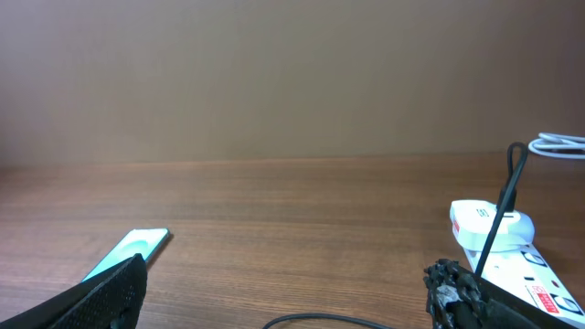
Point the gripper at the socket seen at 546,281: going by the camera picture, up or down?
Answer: down
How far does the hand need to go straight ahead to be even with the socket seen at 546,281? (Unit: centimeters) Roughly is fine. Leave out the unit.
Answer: 13
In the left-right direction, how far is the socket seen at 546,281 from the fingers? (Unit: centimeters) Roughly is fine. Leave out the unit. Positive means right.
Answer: 23
